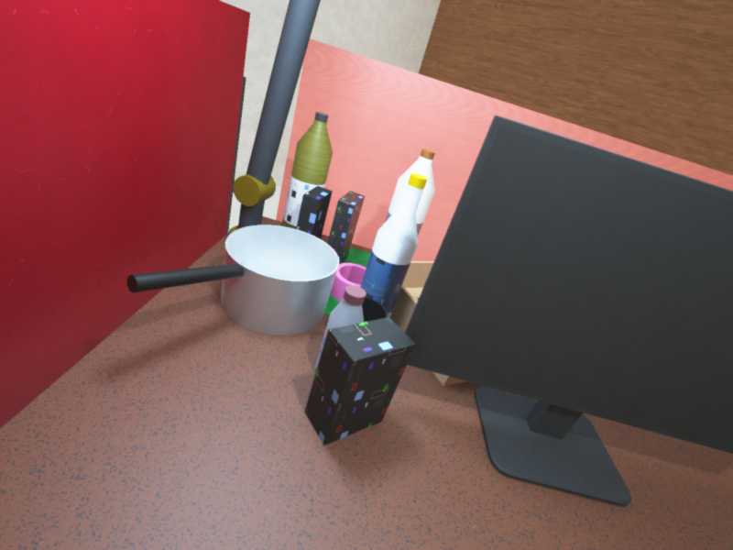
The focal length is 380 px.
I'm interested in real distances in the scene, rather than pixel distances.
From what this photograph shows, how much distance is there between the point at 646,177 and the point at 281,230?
1.932 feet

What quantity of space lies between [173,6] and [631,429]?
1065mm

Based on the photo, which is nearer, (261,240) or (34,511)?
(34,511)

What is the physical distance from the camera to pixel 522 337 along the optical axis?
52.1 centimetres

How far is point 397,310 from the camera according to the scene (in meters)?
0.78

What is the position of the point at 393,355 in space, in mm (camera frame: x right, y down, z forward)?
(33, 99, 473)

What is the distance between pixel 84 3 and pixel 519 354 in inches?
27.30

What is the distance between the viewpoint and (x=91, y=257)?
57.8 centimetres

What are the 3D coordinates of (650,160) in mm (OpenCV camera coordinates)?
(882, -355, 1187)

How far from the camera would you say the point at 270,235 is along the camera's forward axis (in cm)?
76.1

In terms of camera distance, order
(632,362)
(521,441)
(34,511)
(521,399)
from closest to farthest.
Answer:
(34,511) → (632,362) → (521,441) → (521,399)

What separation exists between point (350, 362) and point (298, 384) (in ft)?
0.59

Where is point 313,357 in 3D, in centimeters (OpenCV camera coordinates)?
(-8.8, 13.7, 63.8)

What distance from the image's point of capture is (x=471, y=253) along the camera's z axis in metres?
0.47

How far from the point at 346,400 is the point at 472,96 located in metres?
1.04

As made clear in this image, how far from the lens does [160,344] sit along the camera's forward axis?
571 mm

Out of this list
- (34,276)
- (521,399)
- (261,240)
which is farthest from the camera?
(261,240)

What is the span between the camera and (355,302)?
0.53 m

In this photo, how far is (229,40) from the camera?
0.80m

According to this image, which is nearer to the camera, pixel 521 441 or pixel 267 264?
pixel 521 441

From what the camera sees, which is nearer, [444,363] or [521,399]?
[444,363]

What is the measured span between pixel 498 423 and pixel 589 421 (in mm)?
198

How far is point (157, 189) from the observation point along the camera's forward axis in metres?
0.70
